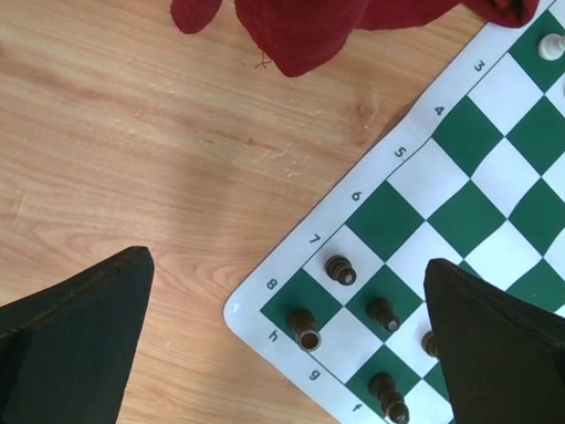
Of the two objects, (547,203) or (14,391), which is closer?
(14,391)

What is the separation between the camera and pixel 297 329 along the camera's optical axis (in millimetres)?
278

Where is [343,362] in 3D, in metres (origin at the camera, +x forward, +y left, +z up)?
(0.303, -0.039, -0.095)

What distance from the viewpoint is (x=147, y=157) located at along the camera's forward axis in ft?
0.90

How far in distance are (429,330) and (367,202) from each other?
0.09m

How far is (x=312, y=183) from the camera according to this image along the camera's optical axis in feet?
0.94

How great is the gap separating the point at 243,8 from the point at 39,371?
137 mm

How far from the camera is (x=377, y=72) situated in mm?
283

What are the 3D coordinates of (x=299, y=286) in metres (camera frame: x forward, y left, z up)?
(0.293, -0.010, -0.045)

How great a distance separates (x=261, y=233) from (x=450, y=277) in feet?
0.56

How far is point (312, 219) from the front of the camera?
289 mm

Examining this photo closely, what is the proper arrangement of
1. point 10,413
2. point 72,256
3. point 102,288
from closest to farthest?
point 10,413 → point 102,288 → point 72,256

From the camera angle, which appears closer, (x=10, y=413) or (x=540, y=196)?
(x=10, y=413)

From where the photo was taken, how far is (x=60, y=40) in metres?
0.26

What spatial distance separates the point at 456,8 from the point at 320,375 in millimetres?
241

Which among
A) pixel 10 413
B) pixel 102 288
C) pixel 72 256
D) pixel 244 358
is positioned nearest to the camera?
pixel 10 413

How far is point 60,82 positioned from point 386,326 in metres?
0.23

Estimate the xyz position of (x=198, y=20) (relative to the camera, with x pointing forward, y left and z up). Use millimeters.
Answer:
(126, 22, 51)

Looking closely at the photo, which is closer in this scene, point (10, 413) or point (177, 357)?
point (10, 413)

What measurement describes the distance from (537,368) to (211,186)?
0.725 ft

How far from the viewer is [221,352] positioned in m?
0.29

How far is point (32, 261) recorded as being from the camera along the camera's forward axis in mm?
274

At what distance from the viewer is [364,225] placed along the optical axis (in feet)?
0.96
